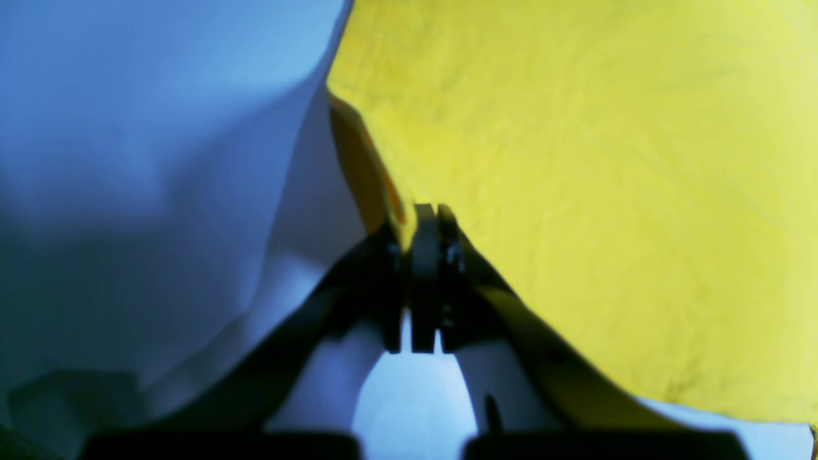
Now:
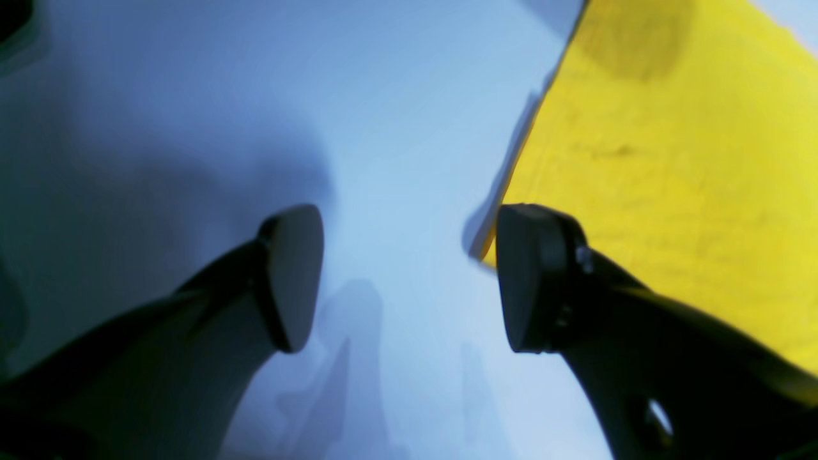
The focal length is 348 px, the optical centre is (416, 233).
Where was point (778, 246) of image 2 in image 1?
[658, 24]
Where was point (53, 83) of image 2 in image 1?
out of view
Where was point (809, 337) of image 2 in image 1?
[685, 104]
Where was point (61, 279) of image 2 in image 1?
out of view
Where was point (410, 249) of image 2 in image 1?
[267, 29]
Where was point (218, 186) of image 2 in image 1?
out of view
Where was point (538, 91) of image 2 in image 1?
out of view
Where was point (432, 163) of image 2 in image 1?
out of view
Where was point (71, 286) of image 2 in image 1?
out of view
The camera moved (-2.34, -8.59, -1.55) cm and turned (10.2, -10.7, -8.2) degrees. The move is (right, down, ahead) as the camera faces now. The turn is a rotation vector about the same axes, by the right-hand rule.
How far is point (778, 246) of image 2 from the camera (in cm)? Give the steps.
In image 1: (658, 24)
Lens distortion: small
Corrected for the turn = (658, 24) rotated by (-10.2, 10.7, 8.2) degrees = (770, 117)
Parallax in y = 117 - 246 = -129 px
Pixels from centre = 117 - 233 = -116 px
Depth = (focal length × move down - pixels from centre × move ahead) / parallax = (348 × (-8.59) - (-116) × (-1.55)) / (-129) = (-2989.32 - 179.8) / (-129) = -3169.12 / (-129) = 24.6 cm
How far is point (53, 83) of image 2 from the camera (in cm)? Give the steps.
In image 1: out of view, so can't triangulate
Depth ≈ 21.0 cm
